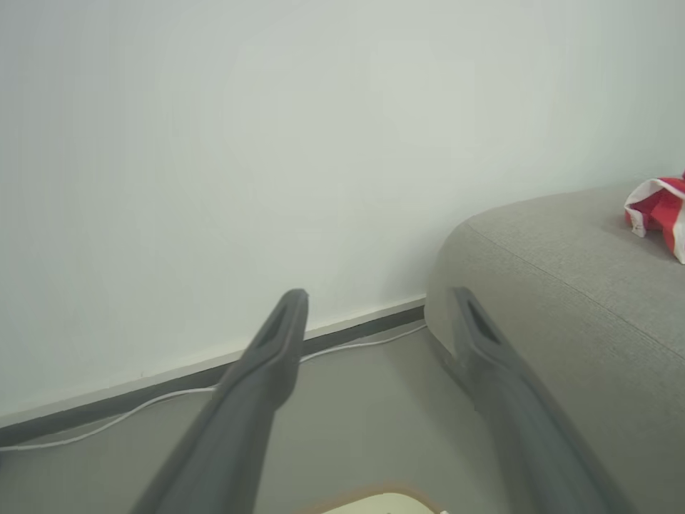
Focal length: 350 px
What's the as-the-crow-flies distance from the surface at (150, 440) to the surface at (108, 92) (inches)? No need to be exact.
Approx. 22 inches.
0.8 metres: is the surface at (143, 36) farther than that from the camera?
No.
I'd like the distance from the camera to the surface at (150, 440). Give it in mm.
Approx. 625 millimetres.
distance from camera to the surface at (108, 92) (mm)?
Approx. 453 millimetres.
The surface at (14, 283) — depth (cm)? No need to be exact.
Approx. 51 centimetres.
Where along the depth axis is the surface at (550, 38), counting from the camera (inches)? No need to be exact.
Approx. 25 inches.
